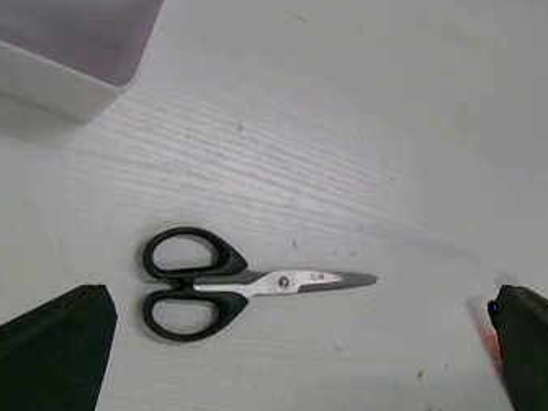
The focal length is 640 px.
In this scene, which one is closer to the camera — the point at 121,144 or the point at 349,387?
the point at 121,144

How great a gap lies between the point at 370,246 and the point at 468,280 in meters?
0.09

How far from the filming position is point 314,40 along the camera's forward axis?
1.400 feet

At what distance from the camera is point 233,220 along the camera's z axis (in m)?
0.39

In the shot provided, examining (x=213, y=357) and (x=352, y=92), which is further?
(x=352, y=92)

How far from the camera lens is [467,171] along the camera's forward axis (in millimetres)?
474

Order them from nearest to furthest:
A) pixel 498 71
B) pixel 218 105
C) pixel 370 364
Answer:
pixel 218 105 → pixel 370 364 → pixel 498 71

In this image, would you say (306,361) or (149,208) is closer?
(149,208)

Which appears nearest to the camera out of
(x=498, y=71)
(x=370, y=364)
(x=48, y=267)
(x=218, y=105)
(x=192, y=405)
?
(x=48, y=267)

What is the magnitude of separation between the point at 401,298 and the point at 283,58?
179 mm

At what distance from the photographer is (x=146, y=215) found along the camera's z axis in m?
0.36

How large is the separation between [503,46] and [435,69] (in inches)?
3.05

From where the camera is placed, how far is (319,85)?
0.42m

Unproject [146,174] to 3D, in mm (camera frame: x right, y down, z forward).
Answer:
(-71, -17, 367)

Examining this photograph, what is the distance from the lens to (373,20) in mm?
451

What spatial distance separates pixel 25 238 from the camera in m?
0.34

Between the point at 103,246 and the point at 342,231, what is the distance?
152mm

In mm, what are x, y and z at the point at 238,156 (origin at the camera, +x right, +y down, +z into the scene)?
(-21, -29, 393)

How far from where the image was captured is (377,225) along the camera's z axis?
433mm

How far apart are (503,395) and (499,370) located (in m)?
0.02

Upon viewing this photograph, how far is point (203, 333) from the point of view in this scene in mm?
365

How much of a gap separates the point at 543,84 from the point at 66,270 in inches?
15.93

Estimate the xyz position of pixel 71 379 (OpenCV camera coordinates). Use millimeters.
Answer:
(-40, 35, 129)
